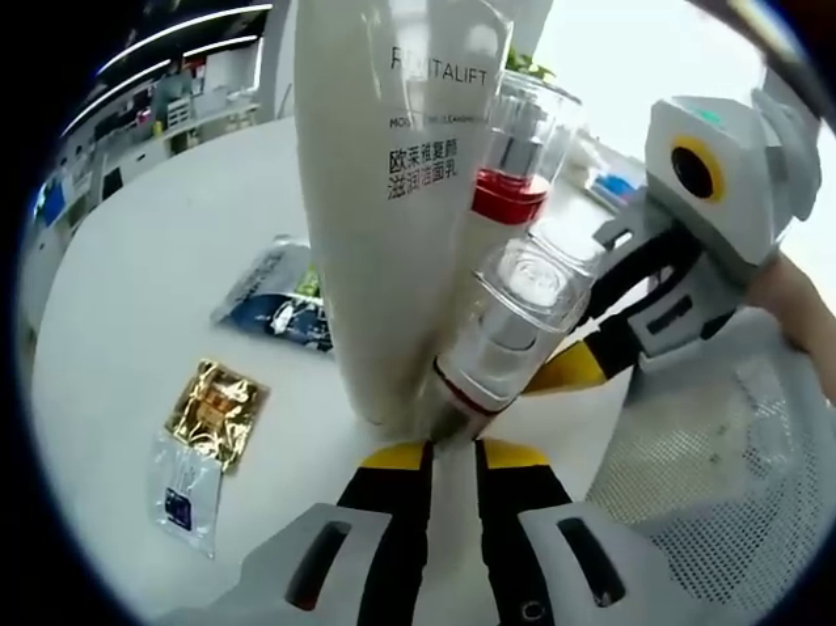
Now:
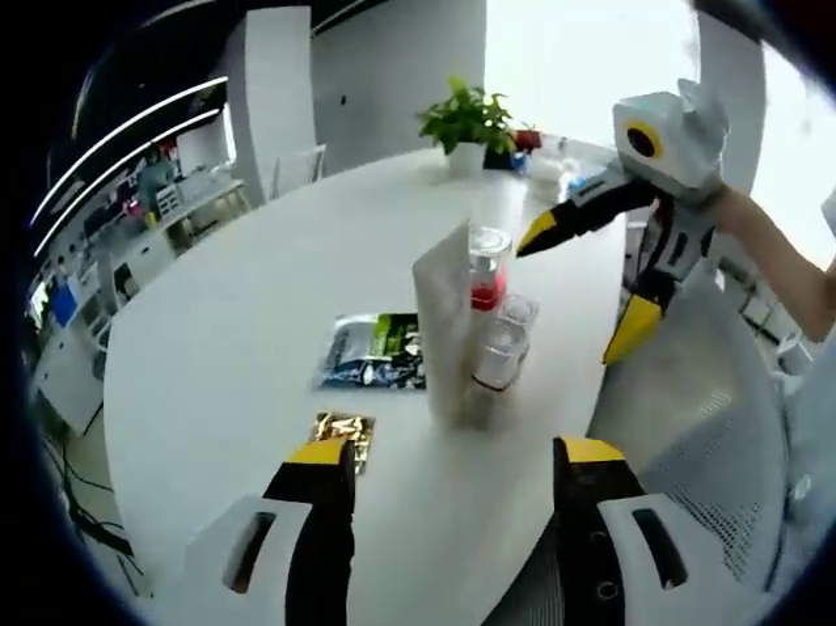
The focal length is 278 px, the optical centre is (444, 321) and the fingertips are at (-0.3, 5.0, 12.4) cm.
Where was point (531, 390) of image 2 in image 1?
[525, 417]
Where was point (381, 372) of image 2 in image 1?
[301, 320]
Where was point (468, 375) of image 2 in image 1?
[428, 360]
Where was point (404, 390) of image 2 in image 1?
[322, 355]
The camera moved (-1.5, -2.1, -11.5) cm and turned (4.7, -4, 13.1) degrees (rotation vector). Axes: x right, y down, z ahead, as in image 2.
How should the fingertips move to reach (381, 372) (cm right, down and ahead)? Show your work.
Same point in image 1: (301, 320)
Lens distortion: too large to triangulate
Depth by eye ≈ 29.9 cm
Right of the camera ≈ -7.0 cm
Down from the camera ≈ 5.7 cm
Offset = (right, down, depth) - fingertips = (-7.0, 5.7, 29.9) - (-0.3, 5.0, 12.4) = (-6.7, 0.7, 17.5) cm
Between the fingers? no
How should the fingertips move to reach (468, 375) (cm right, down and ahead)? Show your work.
Same point in image 1: (428, 360)
Lens distortion: small
Corrected for the turn = (428, 360) rotated by (-4.7, 4, -13.1) degrees = (459, 384)
Parallax in x = 459 - 468 = -9 px, too small to triangulate
Depth by eye ≈ 21.0 cm
Right of the camera = (x - centre x) · depth / focal length = (468 - 444) · 21.0 / 278 = 1.8 cm
Down from the camera = (y - centre y) · depth / focal length = (375 - 321) · 21.0 / 278 = 4.1 cm
Offset = (right, down, depth) - fingertips = (1.8, 4.1, 21.0) - (-0.3, 5.0, 12.4) = (2.1, -0.9, 8.6) cm
Between the fingers? no
